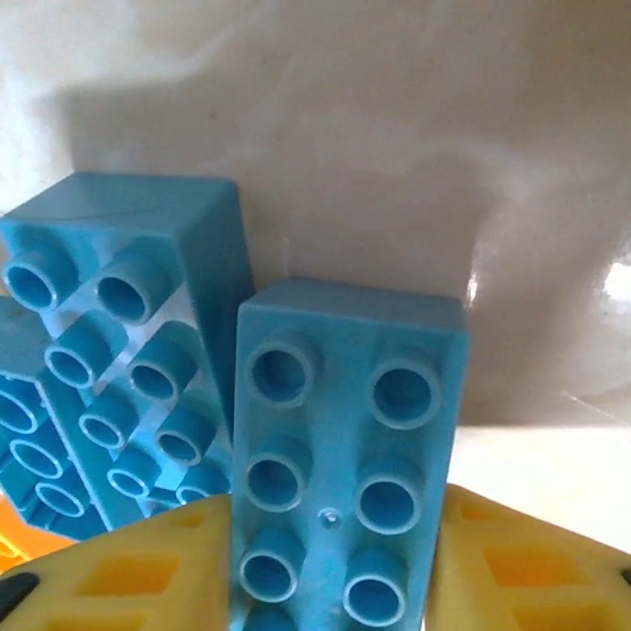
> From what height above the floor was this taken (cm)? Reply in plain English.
The camera is at 7cm.
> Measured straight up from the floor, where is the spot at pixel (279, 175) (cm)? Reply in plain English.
Its height is 0cm.
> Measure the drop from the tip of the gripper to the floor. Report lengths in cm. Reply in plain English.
The tips are 2cm up.
